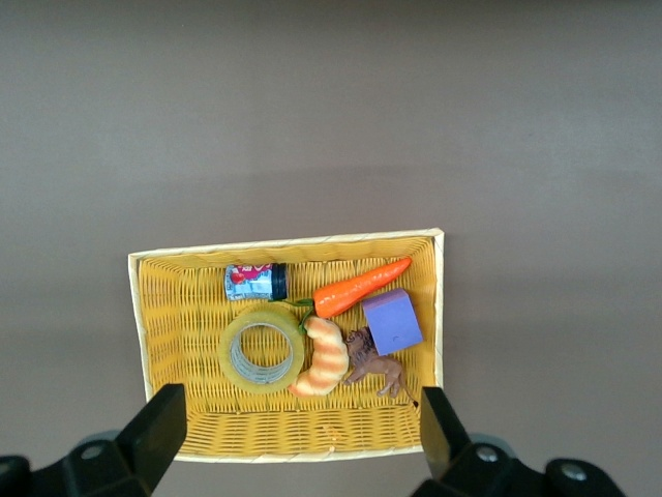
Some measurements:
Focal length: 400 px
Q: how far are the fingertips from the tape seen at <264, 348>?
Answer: 424 mm
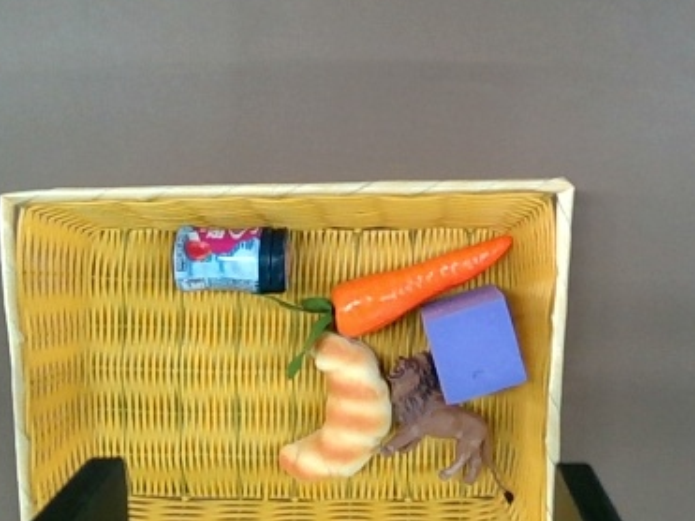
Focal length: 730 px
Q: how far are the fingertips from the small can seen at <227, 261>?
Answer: 361 mm
